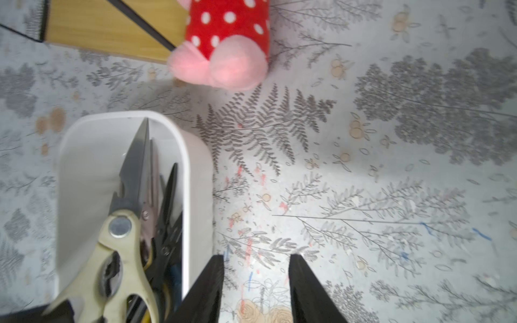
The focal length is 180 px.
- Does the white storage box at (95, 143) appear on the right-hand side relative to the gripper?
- nope
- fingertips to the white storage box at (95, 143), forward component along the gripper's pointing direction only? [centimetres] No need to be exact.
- About 14 centimetres along the axis.
